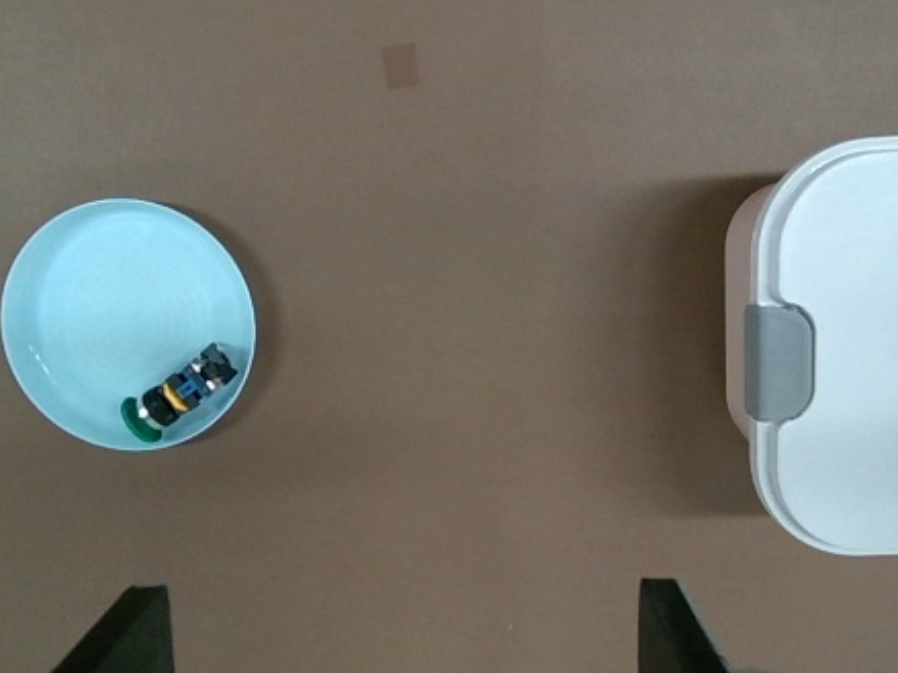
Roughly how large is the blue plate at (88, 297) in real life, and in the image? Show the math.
Actual size ≈ 18.6 cm
Edges: (1, 325), (256, 325)
Size in the image = 256 − 1 = 255 px
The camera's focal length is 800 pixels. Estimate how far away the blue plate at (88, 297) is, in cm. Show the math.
Distance = focal length × actual size ÷ size in the image = 800 × 18.6 ÷ 255 = 58.4 cm
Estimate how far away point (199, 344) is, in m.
0.59
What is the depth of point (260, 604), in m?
0.62
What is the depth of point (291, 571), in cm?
61.4
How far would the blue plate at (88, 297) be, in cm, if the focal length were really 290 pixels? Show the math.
Distance = focal length × actual size ÷ size in the image = 290 × 18.6 ÷ 255 = 21.2 cm
